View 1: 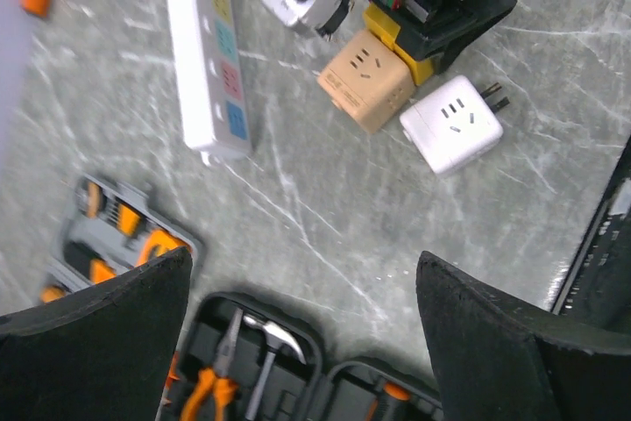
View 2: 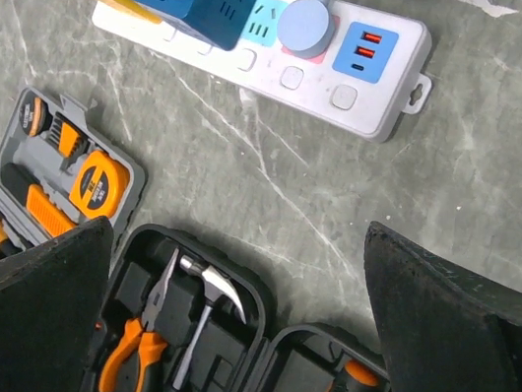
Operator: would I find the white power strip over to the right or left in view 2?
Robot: right
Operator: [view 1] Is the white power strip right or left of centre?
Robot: left
